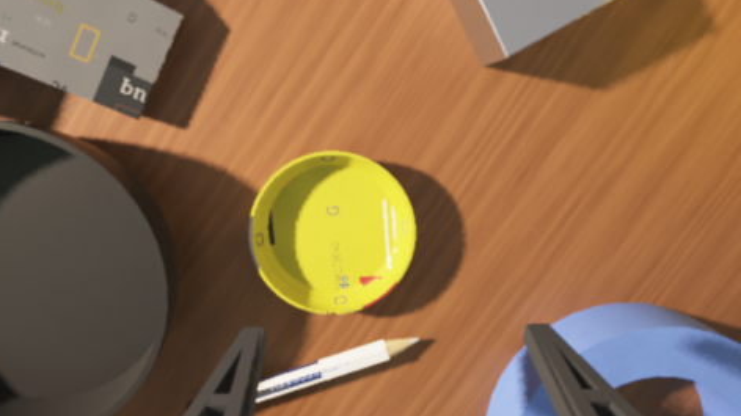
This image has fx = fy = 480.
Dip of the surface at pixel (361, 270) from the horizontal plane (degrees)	1
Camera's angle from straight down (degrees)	11
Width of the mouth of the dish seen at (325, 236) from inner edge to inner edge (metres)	0.060
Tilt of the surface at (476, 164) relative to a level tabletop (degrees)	0
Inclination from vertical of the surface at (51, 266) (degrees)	90
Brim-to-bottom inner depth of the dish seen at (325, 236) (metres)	0.010
